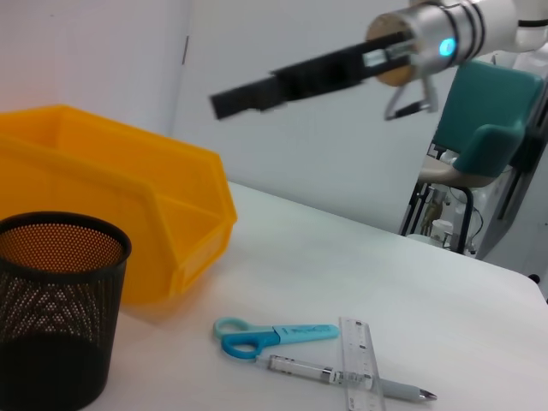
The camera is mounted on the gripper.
nearest pick (the teal chair at x=492, y=128, the pen holder at x=50, y=300): The pen holder.
the point at x=290, y=288 distance to camera: 22 inches.
viewer distance to the point at x=275, y=377: 16 inches.
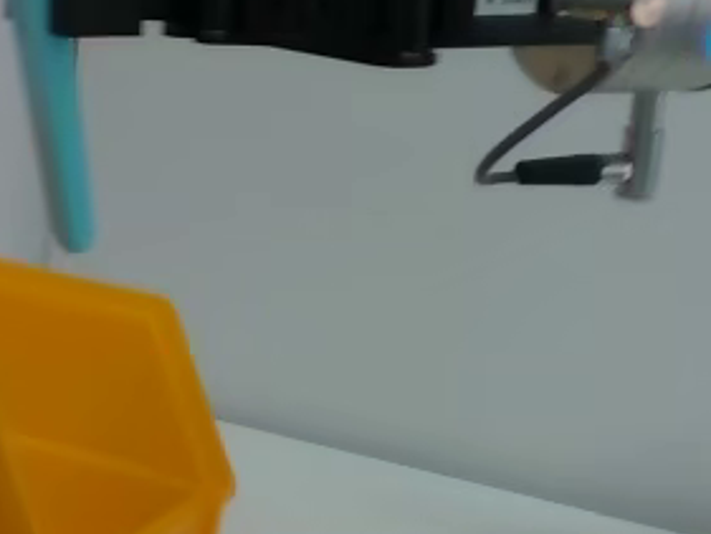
nearest pick (the point at x=611, y=428, the point at x=282, y=527): The point at x=282, y=527.
the point at x=709, y=282 distance to camera: 32 inches.
viewer distance to the point at x=315, y=360: 34 inches.
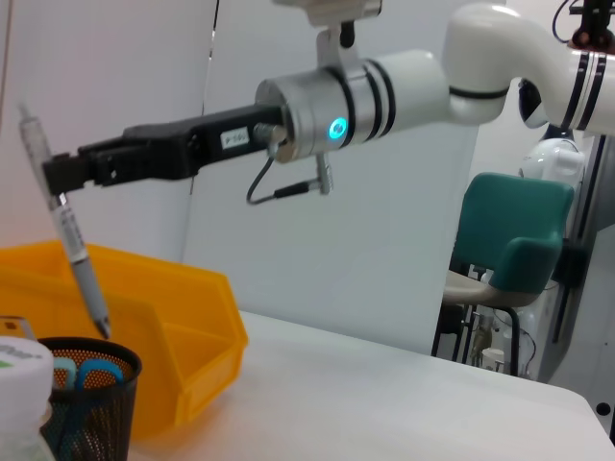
nearest pick (the pen holder at x=90, y=408, the point at x=106, y=268): The pen holder at x=90, y=408.
the point at x=146, y=63 distance to camera: 28 inches.
viewer distance to the point at x=532, y=171: 79 inches.
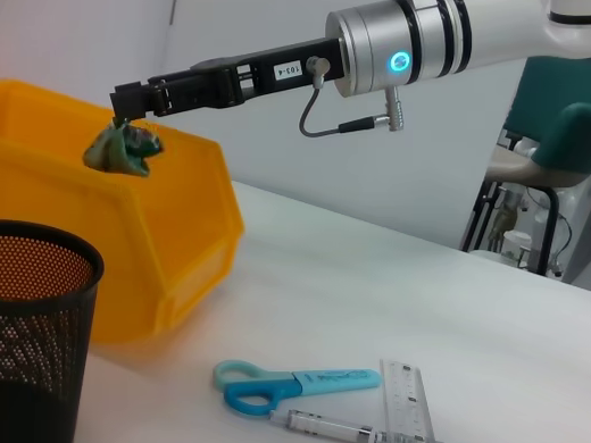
nearest pick (the point at x=58, y=342, the point at x=366, y=155): The point at x=58, y=342.
the point at x=339, y=201 distance to camera: 33 inches.
viewer distance to the point at x=15, y=25: 22 inches.
